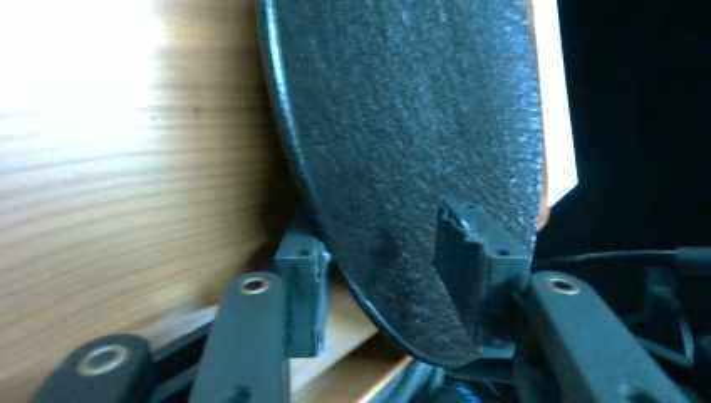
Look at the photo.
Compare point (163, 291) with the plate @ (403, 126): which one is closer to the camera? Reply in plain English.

Point (163, 291) is closest.

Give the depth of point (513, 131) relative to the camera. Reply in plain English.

Maybe 19.4 cm.

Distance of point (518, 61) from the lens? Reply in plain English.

Close to 20.7 cm.

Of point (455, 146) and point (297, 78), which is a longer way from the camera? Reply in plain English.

Point (455, 146) is more distant.

